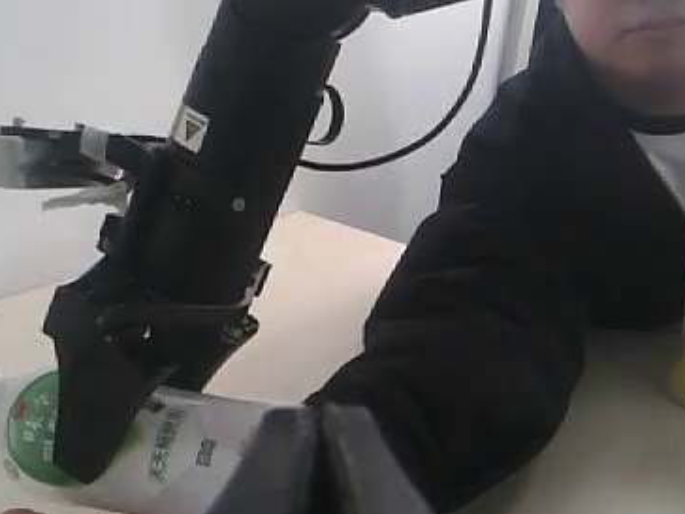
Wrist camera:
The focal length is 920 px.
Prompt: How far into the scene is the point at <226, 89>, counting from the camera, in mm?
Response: 380 millimeters.

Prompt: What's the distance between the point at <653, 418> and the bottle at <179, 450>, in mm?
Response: 500 millimeters.

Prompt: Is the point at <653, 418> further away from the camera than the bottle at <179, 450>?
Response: Yes.

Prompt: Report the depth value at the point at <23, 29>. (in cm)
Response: 78.7 centimeters.

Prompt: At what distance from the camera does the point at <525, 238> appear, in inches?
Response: 28.7 inches.

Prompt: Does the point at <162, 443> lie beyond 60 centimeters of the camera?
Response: No.

